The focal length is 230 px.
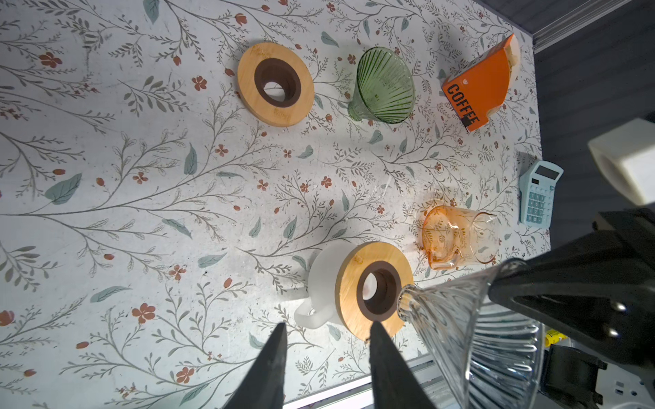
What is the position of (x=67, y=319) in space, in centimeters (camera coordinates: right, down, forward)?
(-24.5, 10.1, 21.6)

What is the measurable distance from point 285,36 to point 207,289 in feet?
1.103

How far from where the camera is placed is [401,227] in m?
0.399

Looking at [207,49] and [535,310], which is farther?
[207,49]

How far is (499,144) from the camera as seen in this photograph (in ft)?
1.788

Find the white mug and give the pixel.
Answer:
[321, 283]

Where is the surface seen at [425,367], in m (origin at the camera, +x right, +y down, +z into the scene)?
(0.170, 0.263, 0.397)

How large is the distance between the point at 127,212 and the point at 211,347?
0.167 m

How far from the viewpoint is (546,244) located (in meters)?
0.599

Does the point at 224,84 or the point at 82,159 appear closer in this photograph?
the point at 82,159

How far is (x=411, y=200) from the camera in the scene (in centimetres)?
41.3

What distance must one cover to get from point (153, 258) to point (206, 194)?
83 mm

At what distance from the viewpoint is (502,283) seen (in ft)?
0.564

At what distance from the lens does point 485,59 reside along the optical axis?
15.52 inches

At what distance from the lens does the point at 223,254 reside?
0.912 feet

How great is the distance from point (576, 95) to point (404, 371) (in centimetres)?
92.3

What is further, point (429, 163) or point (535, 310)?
point (429, 163)

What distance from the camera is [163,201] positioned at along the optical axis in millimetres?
256
